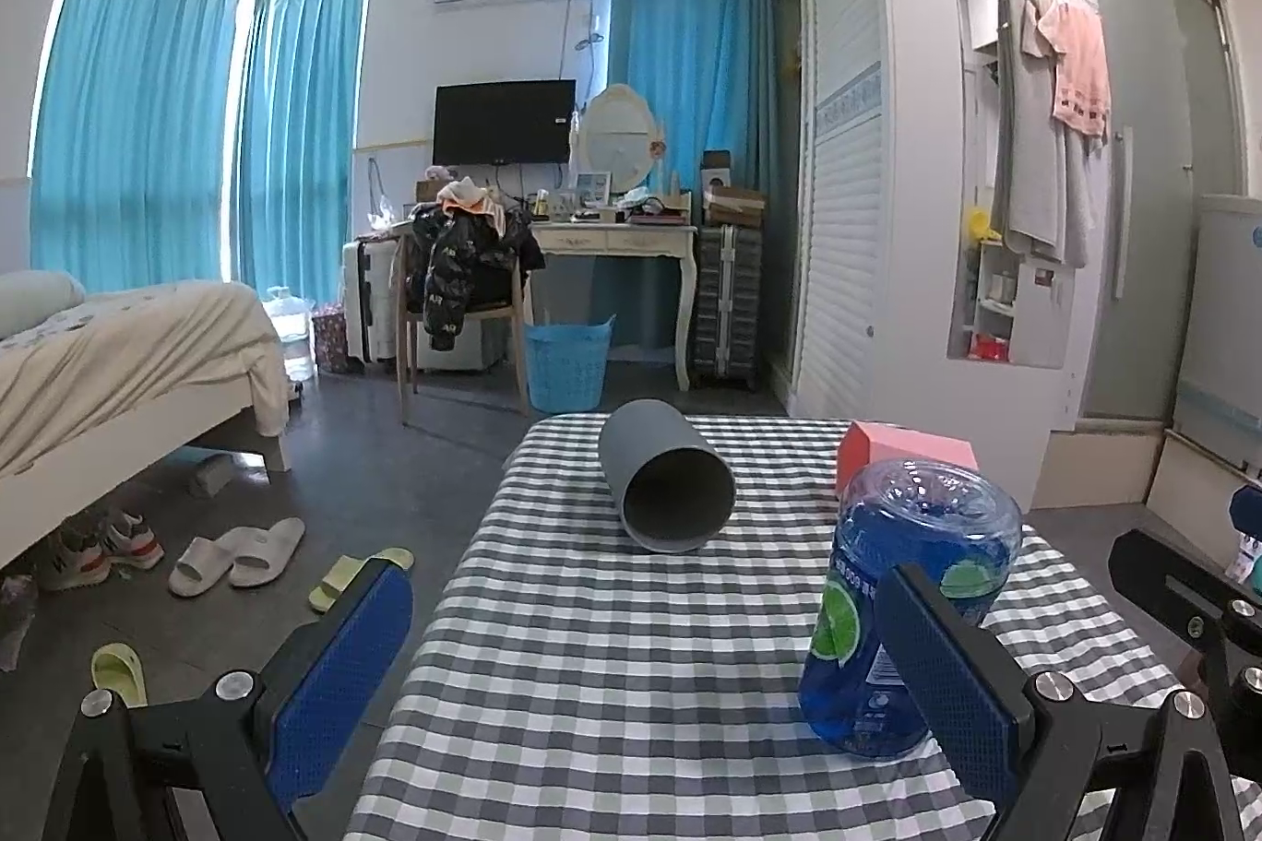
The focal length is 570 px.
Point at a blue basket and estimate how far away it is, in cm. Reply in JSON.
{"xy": [568, 363], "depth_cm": 207.3}
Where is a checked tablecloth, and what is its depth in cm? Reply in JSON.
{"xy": [625, 750], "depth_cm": 19.8}
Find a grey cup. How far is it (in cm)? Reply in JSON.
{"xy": [666, 490], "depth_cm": 38.9}
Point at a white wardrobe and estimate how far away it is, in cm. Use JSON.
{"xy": [857, 188], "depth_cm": 141.6}
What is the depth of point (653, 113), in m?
2.516
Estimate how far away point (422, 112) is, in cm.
258.8
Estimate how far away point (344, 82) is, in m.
2.621
